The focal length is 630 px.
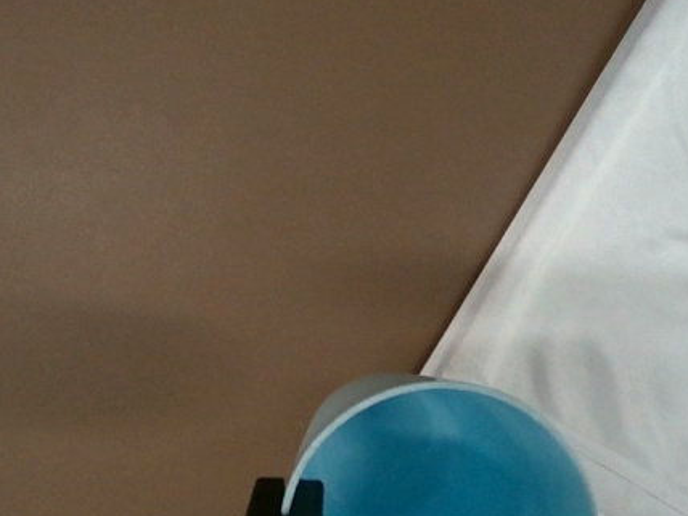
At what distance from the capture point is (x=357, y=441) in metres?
0.23

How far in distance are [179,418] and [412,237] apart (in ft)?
0.58

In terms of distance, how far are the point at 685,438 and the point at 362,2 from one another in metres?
0.33

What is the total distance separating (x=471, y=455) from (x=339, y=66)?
24.2 cm

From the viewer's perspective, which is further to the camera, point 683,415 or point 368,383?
point 683,415

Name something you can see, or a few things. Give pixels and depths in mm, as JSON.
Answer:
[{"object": "satiny cloth", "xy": [675, 309], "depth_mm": 387}]

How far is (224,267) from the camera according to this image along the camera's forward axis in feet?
1.19

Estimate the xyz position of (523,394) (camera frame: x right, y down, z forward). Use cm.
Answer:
(10.9, 8.4, 37.9)

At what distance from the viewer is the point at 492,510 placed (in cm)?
19.2

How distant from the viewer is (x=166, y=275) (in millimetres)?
361

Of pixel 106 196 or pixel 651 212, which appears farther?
pixel 651 212

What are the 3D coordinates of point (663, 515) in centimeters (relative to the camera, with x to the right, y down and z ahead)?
(20.3, 16.4, 38.9)

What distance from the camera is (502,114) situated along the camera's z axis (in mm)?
376

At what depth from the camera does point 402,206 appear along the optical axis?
0.37 meters

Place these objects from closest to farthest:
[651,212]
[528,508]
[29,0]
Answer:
[528,508], [29,0], [651,212]

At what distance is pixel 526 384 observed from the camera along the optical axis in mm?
379

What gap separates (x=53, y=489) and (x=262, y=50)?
0.941 feet

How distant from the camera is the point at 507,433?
7.30 inches
